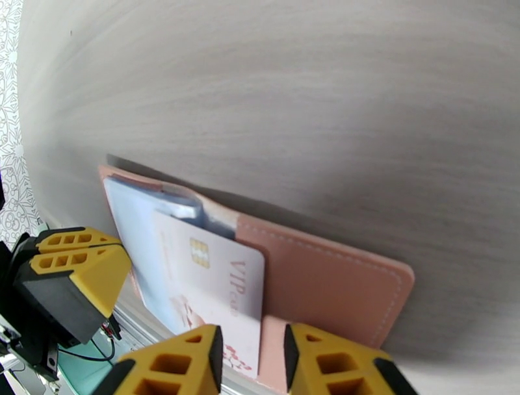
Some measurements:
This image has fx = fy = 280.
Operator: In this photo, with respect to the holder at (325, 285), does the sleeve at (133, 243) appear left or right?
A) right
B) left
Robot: B)
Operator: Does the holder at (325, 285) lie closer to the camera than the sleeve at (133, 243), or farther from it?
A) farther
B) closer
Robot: B)
